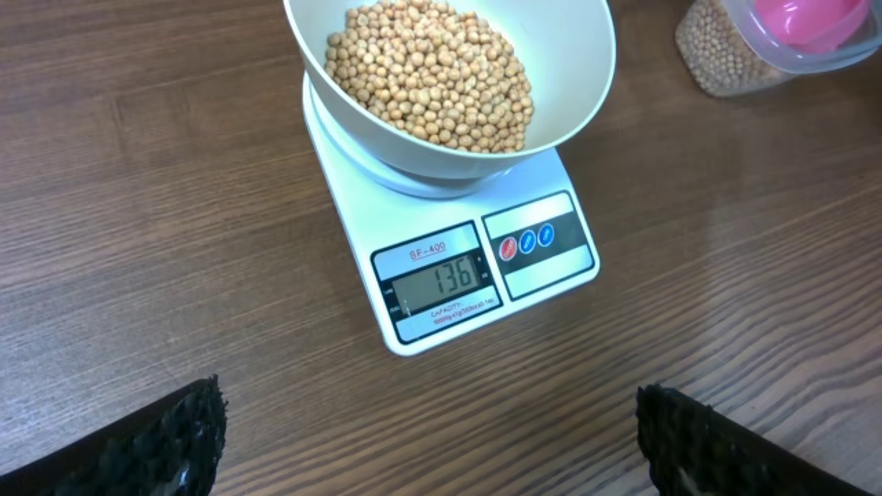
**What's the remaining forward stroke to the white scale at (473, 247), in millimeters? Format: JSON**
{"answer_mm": 170}

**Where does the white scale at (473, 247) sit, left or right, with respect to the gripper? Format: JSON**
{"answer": "right"}

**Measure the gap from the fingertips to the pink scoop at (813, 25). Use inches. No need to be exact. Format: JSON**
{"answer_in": 16}

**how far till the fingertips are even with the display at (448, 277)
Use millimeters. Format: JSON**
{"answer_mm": 156}

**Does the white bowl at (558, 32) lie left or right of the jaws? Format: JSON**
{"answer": "right"}

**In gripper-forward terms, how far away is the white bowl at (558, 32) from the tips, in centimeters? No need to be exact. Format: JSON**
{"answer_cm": 22}

